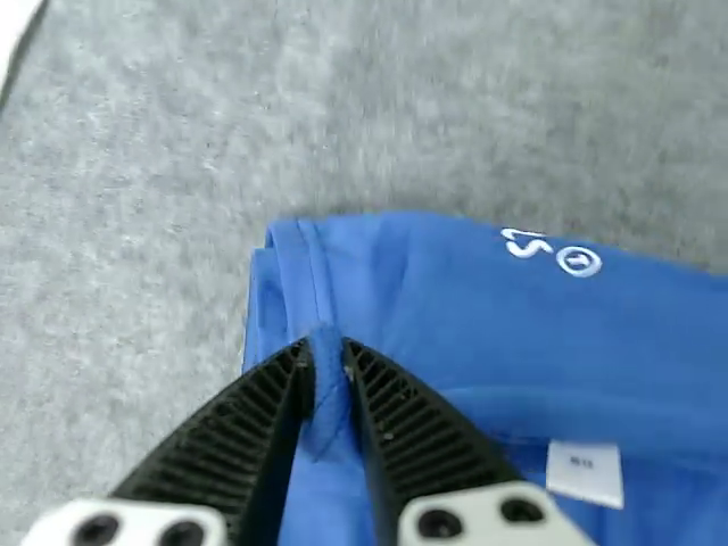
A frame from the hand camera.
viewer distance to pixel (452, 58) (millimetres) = 191
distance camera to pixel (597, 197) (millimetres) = 202
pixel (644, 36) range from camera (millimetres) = 190
